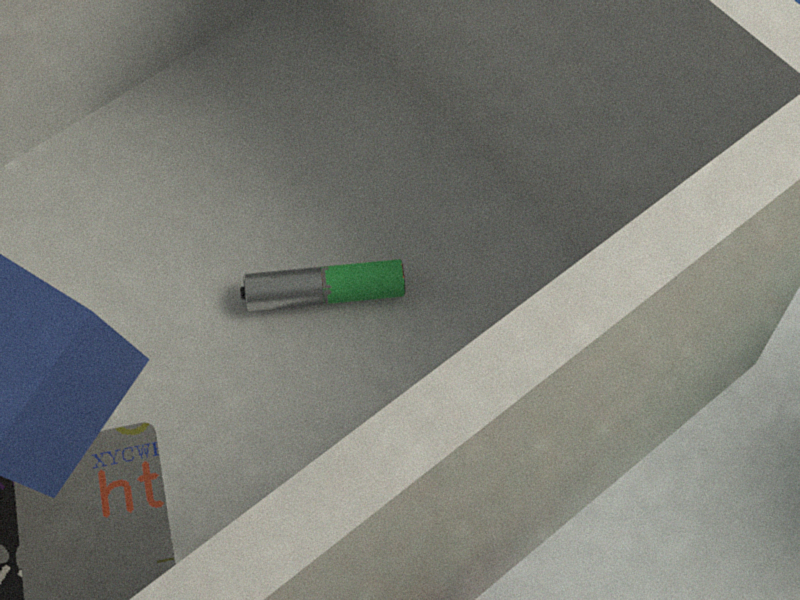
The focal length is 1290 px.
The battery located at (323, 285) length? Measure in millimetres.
Approx. 45 mm.
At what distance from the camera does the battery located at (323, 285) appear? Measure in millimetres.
Approx. 352 mm.
